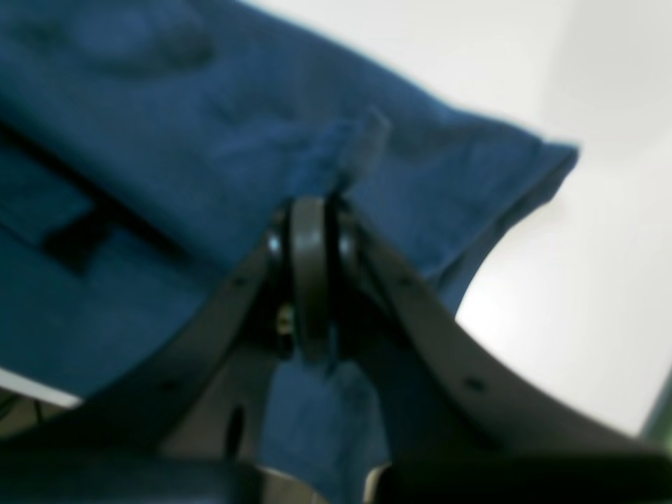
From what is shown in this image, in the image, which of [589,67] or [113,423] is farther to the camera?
[589,67]

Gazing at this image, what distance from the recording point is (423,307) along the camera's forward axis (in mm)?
74

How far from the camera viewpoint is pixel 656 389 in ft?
0.75

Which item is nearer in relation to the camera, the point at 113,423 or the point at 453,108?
the point at 113,423

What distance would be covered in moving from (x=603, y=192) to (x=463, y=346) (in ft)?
0.62

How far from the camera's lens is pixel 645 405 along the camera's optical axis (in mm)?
229

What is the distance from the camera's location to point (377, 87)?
16.3 cm

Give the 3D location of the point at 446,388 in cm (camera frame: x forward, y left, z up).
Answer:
(5.6, -1.6, -2.0)

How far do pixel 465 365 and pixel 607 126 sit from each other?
0.663 feet

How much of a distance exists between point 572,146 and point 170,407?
19.4cm

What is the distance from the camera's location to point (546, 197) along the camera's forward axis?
0.19 meters

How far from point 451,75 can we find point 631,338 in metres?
0.18

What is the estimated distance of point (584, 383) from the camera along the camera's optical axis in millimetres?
221

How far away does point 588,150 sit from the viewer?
0.20 m

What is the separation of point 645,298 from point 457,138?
0.15 meters

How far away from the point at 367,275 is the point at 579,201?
17.1 centimetres

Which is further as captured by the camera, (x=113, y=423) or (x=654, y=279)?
(x=654, y=279)

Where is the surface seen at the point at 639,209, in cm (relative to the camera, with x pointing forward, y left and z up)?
(20.9, -16.3, 2.3)

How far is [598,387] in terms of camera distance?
0.731 ft

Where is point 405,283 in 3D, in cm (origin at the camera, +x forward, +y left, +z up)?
(8.0, -1.4, -0.7)

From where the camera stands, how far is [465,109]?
0.17 metres
